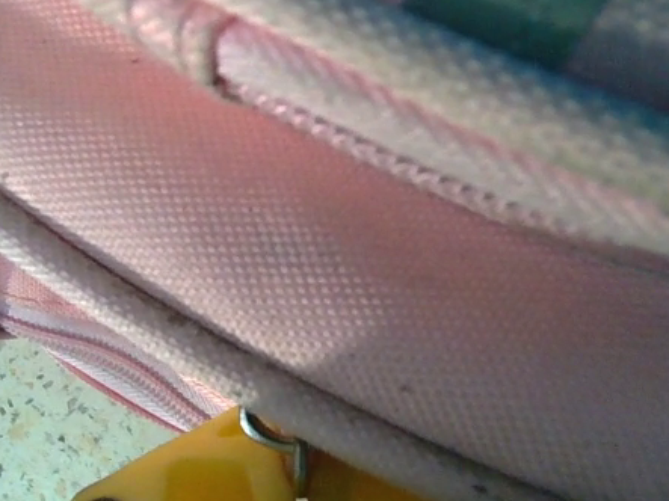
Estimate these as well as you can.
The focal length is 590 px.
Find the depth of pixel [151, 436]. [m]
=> 0.160 m
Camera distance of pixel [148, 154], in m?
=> 0.063 m
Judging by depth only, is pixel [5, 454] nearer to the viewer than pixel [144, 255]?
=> nope
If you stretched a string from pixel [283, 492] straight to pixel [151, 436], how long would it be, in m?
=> 0.106 m
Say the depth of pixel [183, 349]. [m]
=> 0.063 m
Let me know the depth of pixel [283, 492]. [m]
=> 0.066 m
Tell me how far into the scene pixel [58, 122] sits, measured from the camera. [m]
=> 0.063 m
